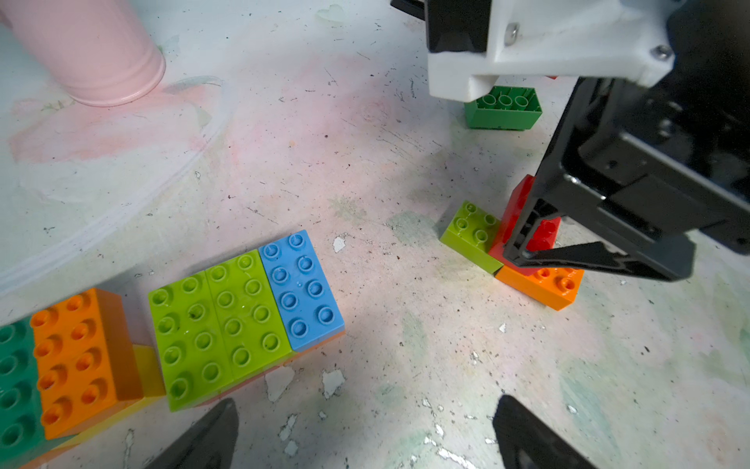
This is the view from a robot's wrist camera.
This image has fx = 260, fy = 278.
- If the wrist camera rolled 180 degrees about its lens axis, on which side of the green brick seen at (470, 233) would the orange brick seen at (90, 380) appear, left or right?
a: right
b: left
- a
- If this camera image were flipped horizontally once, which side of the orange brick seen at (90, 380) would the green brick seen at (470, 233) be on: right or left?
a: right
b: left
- b
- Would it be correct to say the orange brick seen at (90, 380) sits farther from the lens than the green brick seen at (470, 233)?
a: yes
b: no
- b
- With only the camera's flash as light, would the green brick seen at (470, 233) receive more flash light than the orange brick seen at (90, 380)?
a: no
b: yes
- a
